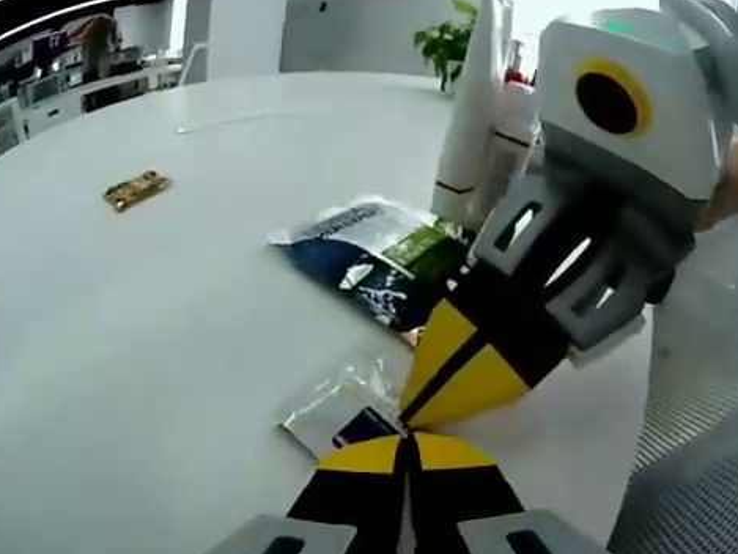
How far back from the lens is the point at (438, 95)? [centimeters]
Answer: 91.7 cm
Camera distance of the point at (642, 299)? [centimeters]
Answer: 8.5 cm
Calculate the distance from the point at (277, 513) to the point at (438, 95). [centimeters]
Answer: 107.8 cm
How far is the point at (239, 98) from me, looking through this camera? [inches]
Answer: 23.1 in
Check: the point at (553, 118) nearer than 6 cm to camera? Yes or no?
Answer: No
